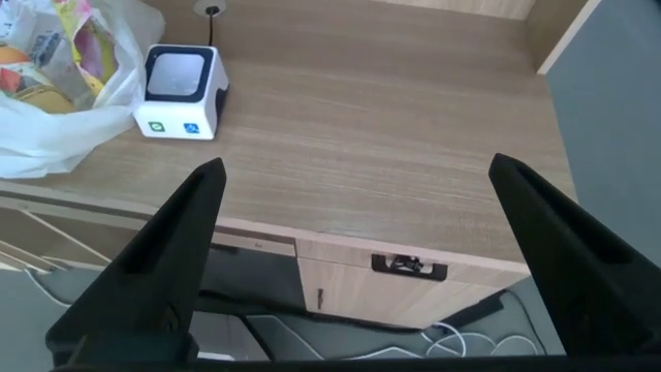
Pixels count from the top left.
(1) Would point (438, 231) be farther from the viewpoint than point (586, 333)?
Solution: Yes.
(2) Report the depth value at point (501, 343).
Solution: 1118 mm.
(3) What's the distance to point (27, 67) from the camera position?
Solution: 433 mm.
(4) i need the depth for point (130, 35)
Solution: 400 mm.
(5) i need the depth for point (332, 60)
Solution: 551 mm.
